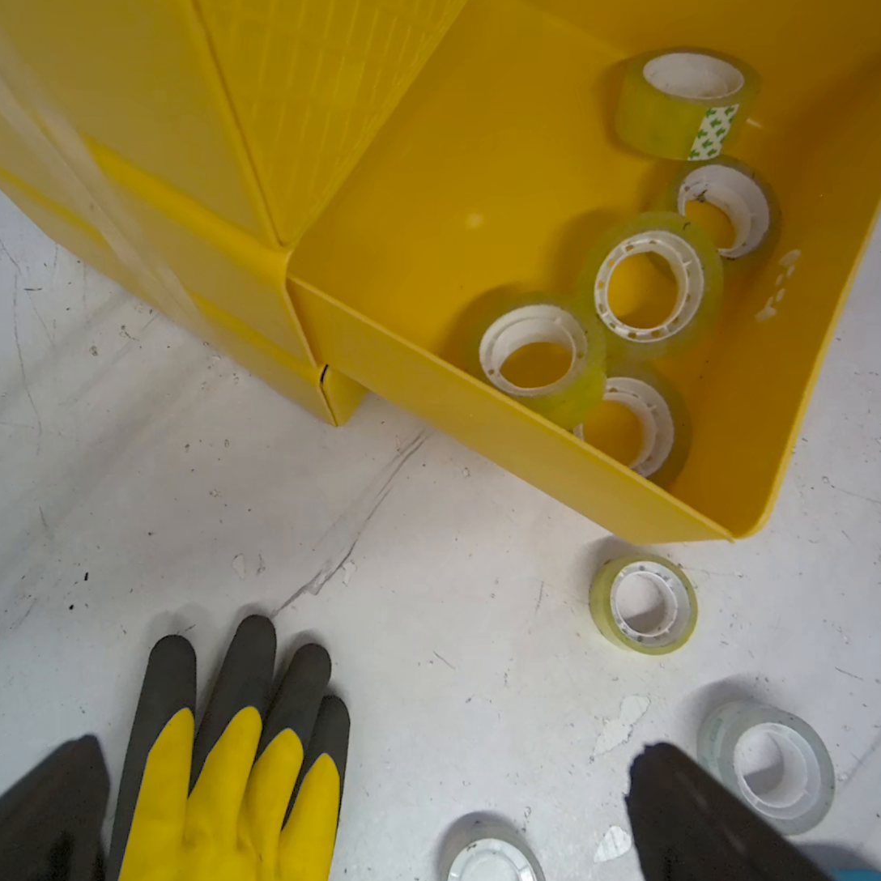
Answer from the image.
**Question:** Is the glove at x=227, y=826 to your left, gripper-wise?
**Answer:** Yes.

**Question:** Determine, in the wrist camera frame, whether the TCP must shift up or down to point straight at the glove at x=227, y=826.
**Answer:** Down.

